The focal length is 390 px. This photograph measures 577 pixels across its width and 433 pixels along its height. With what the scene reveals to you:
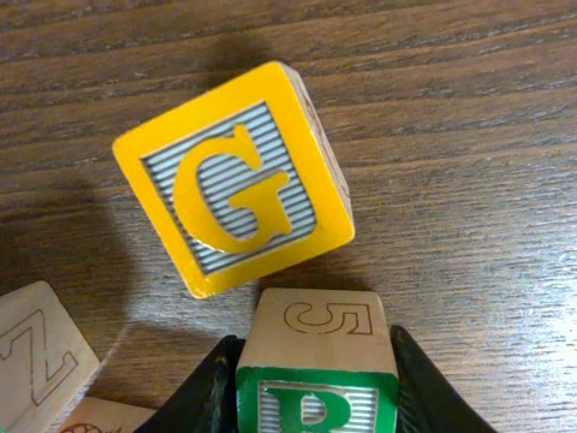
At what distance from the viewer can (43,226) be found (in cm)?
10.3

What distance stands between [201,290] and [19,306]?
0.06 metres

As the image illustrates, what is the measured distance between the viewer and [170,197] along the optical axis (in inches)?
2.52

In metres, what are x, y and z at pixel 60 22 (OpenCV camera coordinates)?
(-0.051, -0.043, 0.088)

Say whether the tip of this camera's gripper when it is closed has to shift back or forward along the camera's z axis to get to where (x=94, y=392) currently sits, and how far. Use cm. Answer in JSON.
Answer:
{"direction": "forward", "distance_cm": 2.2}

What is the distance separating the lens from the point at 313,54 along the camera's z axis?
3.31 inches

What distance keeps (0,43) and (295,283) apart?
89 mm

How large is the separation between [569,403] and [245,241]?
4.02 inches

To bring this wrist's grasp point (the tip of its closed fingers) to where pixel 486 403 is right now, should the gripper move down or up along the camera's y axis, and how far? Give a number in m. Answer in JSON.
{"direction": "down", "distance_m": 0.018}

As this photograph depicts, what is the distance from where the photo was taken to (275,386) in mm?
72

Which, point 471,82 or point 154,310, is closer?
point 471,82

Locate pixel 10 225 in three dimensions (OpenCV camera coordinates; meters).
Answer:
(-0.073, 0.002, 0.104)

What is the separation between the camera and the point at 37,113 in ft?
0.31

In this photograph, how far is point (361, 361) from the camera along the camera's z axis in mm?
73

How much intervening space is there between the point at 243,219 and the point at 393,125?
4.4 cm

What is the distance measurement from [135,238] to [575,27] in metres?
0.11

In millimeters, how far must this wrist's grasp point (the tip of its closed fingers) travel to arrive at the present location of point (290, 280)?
18

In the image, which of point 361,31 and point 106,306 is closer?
point 361,31

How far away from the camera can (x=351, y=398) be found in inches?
2.80

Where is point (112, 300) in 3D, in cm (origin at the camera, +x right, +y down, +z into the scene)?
(-4.8, 2.3, 10.8)

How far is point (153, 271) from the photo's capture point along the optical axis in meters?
0.10

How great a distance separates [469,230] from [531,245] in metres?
0.01

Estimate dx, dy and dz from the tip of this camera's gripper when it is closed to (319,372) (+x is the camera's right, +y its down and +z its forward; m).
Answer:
(0.003, -0.005, -0.024)

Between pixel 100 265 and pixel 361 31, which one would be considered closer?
pixel 361 31

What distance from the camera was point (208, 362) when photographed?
76 mm
